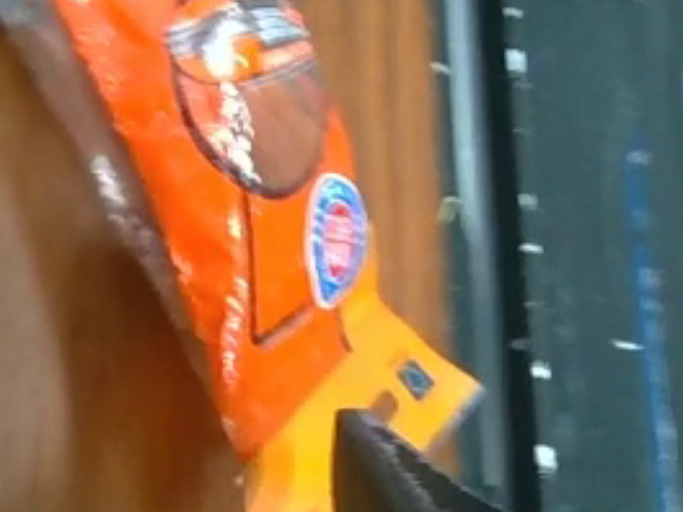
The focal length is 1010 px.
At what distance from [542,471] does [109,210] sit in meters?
0.148

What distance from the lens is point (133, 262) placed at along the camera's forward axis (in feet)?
0.605

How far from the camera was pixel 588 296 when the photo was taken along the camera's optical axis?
30.8 cm

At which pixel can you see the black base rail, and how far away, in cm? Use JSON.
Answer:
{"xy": [560, 153], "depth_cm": 31.2}

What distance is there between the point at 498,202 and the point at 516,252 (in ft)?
0.048

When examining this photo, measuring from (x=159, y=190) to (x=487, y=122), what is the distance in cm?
15.6

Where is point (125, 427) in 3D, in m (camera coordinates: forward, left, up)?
(0.176, 0.039, -0.031)

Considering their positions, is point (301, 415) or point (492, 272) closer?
point (301, 415)

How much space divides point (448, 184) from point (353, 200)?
8.9 cm

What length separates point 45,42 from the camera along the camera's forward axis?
0.581 ft

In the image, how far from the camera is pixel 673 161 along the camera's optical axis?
36.8 centimetres

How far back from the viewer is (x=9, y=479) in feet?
0.513

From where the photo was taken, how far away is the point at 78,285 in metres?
0.174

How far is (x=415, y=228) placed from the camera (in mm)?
255

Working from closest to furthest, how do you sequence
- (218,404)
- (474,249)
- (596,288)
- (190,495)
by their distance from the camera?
(218,404), (190,495), (474,249), (596,288)

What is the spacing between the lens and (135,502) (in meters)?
0.175

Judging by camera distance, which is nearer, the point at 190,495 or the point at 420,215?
the point at 190,495

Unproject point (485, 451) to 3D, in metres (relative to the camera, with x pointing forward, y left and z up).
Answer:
(0.263, -0.035, -0.050)
